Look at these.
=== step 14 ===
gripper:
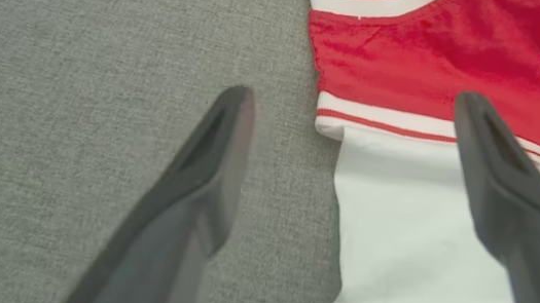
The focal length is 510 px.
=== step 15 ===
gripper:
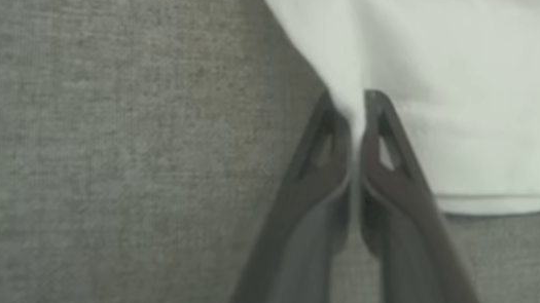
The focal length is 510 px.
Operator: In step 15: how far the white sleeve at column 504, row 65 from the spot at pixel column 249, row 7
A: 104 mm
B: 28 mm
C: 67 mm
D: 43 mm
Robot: C: 67 mm
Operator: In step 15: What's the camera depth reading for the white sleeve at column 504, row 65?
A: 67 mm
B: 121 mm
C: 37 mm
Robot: B: 121 mm
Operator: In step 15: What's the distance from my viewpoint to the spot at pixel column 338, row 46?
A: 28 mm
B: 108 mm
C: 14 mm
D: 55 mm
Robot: B: 108 mm
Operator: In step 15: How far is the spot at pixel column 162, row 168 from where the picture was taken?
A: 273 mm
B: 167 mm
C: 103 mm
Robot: C: 103 mm
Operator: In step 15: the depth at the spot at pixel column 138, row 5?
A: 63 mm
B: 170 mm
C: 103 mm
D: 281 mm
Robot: C: 103 mm
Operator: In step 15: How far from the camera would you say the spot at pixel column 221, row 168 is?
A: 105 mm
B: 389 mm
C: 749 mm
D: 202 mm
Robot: A: 105 mm
